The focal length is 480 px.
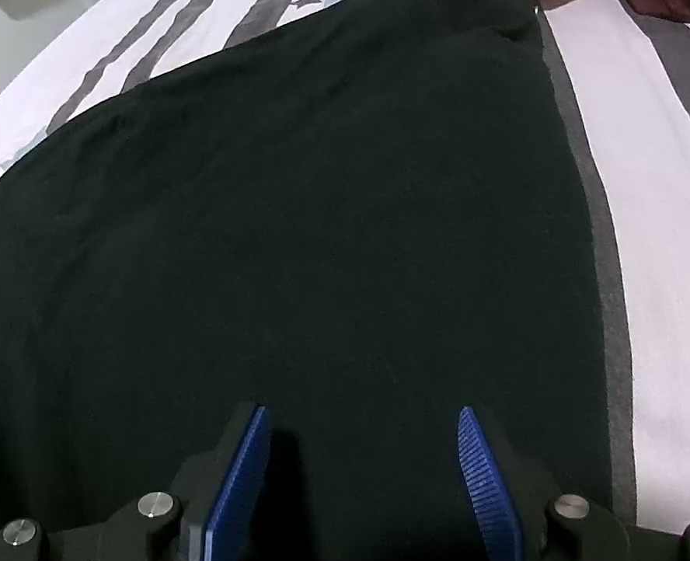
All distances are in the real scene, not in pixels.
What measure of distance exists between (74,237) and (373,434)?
181mm

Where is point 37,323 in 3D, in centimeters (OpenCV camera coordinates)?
(-14.2, 1.9, 18.8)

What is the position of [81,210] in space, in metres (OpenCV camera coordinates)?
(-0.140, -0.037, 0.225)

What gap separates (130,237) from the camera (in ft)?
0.662

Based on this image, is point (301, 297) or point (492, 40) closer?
point (301, 297)

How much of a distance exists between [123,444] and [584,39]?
0.993 feet

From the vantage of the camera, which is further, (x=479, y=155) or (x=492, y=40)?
(x=492, y=40)

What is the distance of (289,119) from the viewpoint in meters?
0.220

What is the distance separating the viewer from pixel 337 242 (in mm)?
167

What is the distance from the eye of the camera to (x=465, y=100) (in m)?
0.190

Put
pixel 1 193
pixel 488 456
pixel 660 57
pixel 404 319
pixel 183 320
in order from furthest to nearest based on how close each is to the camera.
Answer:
1. pixel 1 193
2. pixel 660 57
3. pixel 183 320
4. pixel 404 319
5. pixel 488 456

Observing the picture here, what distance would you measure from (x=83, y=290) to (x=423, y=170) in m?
0.154

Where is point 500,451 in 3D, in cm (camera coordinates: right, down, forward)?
(3.2, 3.5, 9.1)

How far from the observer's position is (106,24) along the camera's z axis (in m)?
0.566

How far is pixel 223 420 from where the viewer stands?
142 millimetres

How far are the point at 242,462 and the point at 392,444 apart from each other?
0.047 m

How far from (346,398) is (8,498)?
142 millimetres

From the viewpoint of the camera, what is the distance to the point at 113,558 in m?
0.061

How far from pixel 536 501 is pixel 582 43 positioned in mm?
253

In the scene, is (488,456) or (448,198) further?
(448,198)

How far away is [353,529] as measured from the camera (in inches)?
4.45

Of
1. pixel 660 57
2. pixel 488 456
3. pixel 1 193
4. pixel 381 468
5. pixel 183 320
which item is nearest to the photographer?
pixel 488 456

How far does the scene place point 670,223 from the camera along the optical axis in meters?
0.145
